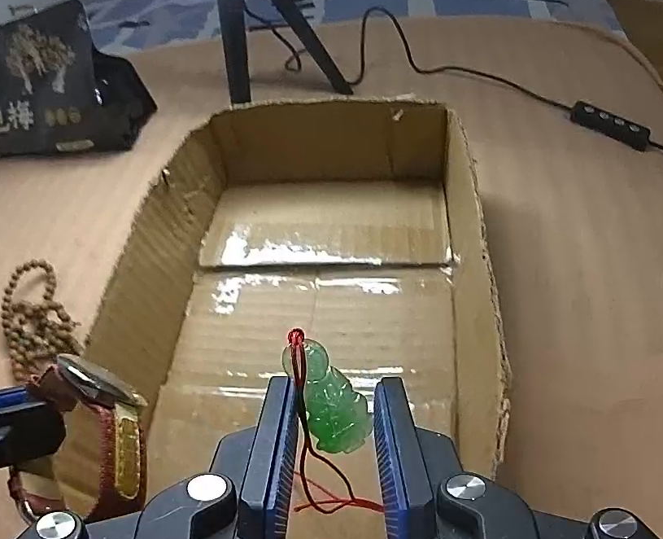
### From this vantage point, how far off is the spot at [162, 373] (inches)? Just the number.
10.1

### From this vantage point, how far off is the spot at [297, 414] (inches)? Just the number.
4.3

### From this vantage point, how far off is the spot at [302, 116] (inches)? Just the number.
12.2

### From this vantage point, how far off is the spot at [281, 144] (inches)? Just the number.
12.8

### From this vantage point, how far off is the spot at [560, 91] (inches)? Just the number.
15.5

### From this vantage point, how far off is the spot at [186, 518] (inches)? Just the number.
2.8

